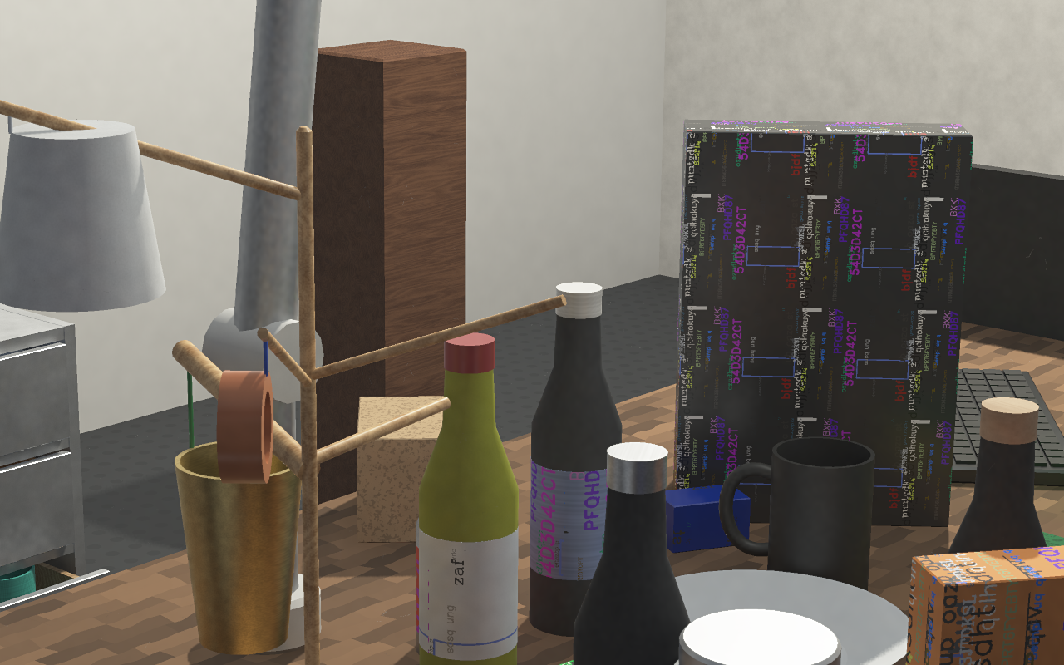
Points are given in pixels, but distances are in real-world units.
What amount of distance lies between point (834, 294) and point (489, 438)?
0.421m

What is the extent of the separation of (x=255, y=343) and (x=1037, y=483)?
0.712 metres

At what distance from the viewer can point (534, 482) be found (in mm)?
1411

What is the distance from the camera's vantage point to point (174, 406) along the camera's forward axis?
14.563 ft

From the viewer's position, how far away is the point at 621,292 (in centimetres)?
546.8

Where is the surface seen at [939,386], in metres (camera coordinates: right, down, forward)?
(0.306, 0.041, 1.606)

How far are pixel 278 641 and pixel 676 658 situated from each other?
269 mm

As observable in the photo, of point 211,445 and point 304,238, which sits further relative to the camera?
point 211,445

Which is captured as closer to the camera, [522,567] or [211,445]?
[211,445]

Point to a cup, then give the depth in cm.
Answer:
(238, 552), 118.9 cm

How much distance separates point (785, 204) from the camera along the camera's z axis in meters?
1.574

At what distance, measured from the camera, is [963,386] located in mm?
1950

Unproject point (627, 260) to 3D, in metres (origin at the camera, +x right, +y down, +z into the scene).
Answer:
(0.247, -0.186, 5.547)

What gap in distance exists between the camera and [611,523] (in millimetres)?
1057

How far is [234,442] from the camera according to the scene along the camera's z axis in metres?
0.913

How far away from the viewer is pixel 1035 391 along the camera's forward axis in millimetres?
1945

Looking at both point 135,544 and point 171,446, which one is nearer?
point 135,544

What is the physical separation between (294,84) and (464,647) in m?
0.360

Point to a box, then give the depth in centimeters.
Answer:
[701,519], 157.3 centimeters
